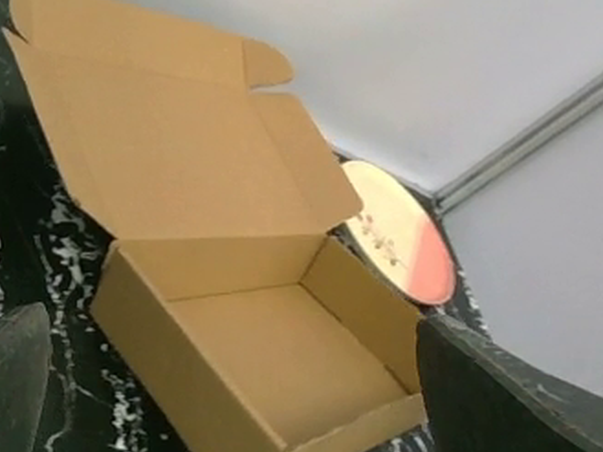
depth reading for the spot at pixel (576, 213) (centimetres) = 98.2
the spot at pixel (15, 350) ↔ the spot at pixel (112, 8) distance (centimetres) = 48.4
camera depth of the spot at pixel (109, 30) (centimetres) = 55.3
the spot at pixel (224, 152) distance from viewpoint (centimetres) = 61.1
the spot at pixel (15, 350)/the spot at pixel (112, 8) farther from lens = spot at pixel (112, 8)
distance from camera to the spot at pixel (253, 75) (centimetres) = 70.7
